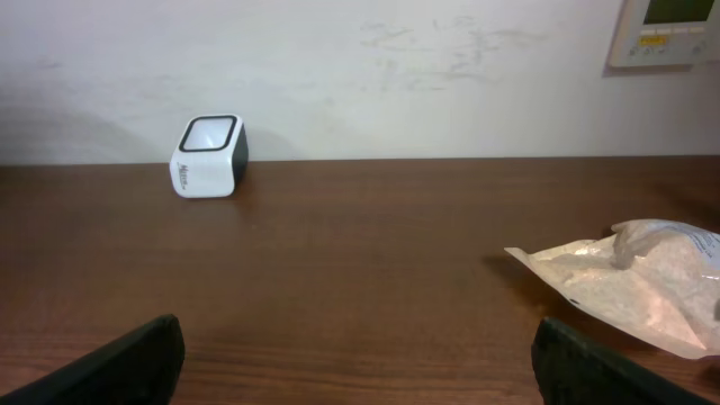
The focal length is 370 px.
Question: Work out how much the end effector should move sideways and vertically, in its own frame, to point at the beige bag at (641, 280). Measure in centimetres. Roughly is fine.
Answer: right by 23 cm / down by 11 cm

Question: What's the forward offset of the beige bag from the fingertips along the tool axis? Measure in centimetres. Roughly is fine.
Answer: 17 cm

